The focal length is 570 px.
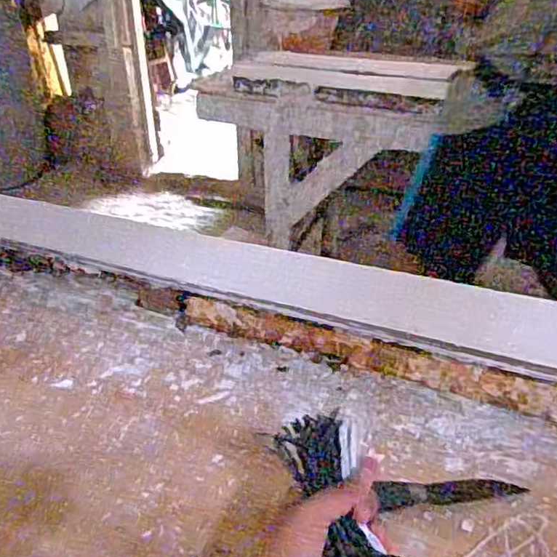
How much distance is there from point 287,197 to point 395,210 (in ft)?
1.088

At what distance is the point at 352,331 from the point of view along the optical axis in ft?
2.012

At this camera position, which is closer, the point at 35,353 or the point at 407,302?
the point at 35,353

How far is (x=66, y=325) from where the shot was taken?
0.684m

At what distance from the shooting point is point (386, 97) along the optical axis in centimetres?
145.9

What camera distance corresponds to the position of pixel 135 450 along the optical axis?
1.720 feet

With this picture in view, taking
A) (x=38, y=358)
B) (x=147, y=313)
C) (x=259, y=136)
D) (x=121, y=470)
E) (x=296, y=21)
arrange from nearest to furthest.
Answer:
(x=121, y=470), (x=38, y=358), (x=147, y=313), (x=259, y=136), (x=296, y=21)

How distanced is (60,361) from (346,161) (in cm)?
111.6

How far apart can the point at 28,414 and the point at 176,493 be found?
0.182m

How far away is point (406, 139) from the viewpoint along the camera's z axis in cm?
147.7

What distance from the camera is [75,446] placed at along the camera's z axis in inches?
20.69

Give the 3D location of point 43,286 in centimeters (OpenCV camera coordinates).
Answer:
(-32.4, 1.2, 75.4)

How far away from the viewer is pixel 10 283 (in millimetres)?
758

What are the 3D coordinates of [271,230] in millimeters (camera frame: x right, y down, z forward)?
(-33, -145, 1773)

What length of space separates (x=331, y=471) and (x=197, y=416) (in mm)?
210

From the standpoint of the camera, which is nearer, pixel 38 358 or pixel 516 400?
pixel 516 400

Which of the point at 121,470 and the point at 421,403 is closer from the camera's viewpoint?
the point at 121,470

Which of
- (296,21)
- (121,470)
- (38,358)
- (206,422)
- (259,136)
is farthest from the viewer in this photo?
(296,21)

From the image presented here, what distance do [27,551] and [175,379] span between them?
0.223 m

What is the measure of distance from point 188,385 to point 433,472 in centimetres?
25.3

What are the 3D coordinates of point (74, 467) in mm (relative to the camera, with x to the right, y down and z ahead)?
(-189, 173, 505)

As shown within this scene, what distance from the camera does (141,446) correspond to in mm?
529

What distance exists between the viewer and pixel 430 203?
4.785ft
